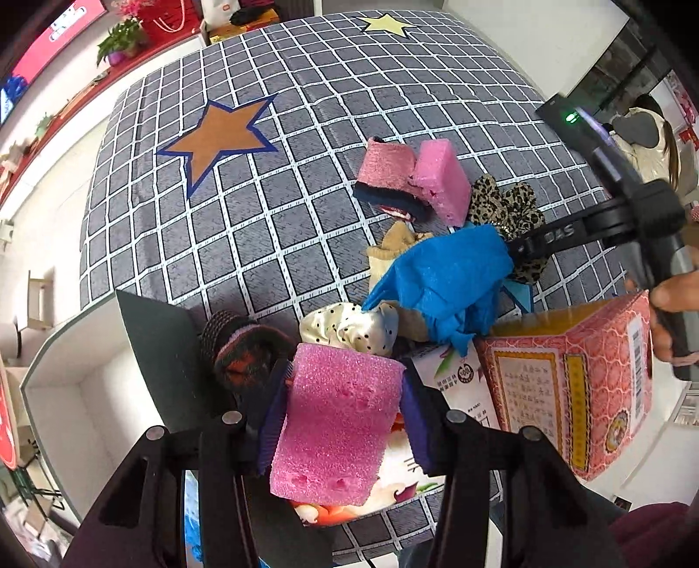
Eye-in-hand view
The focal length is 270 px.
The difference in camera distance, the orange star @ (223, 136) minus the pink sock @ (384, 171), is 5.8 cm.
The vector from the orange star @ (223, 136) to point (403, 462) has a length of 35.8 cm.
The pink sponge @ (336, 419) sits 9.7 cm from the camera.
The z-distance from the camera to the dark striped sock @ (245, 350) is 15.8 cm.
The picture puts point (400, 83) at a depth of 26.5 cm.
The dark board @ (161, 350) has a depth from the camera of 14.9 cm.
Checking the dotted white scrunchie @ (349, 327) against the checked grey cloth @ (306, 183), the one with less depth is the dotted white scrunchie.
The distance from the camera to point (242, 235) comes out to 23.3 cm.
